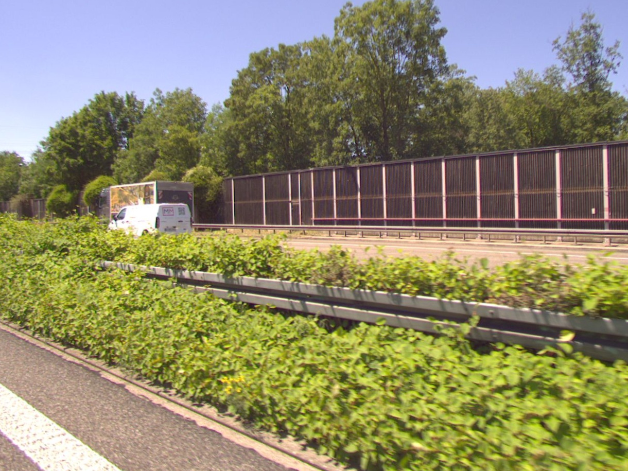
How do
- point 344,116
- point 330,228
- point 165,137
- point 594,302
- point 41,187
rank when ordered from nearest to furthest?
point 594,302 < point 330,228 < point 344,116 < point 165,137 < point 41,187

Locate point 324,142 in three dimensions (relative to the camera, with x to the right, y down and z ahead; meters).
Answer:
(0.95, -7.71, 43.33)

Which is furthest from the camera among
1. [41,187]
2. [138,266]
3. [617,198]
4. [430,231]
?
[41,187]

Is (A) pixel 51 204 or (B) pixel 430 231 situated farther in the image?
(A) pixel 51 204

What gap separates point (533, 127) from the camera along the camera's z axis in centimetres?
7276

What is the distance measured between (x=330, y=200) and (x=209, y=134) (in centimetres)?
1807

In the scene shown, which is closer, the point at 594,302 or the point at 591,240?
the point at 594,302

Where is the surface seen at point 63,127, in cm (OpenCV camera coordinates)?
(-3110, -1316, 6626)

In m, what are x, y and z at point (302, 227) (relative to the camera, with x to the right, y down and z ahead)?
(-0.63, -0.51, 32.58)

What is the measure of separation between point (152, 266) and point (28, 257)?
13.4 ft

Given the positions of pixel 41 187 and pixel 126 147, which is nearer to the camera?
pixel 126 147

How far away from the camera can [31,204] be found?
8027cm

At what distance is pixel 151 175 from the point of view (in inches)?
2163

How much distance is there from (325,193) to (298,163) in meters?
6.39

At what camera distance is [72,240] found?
9680mm

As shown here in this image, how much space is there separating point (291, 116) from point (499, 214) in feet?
79.5

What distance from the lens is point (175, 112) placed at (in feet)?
164

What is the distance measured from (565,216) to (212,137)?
32.3 metres

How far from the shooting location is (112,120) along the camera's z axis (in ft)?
211

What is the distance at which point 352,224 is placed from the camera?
3127cm

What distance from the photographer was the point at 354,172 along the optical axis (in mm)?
30822

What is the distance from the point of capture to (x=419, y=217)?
27.7 metres

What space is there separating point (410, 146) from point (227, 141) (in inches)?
637
